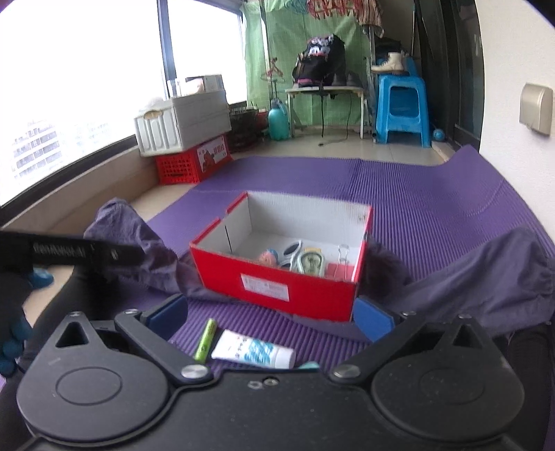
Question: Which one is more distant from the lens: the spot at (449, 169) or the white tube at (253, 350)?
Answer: The spot at (449, 169).

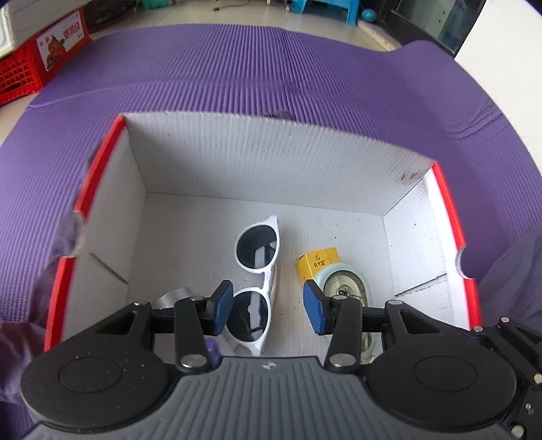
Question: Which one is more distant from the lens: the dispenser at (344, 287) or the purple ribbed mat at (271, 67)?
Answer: The purple ribbed mat.

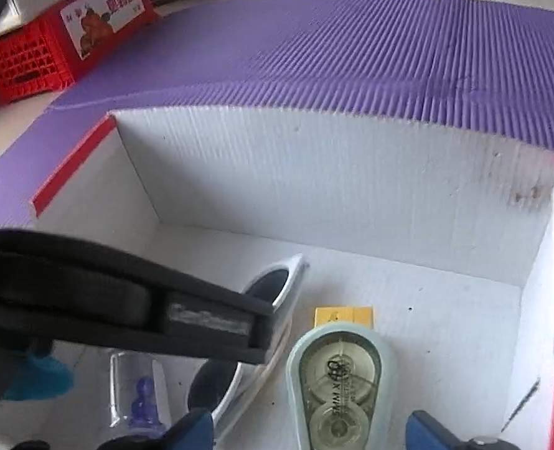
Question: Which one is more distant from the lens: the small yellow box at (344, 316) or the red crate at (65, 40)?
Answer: The red crate.

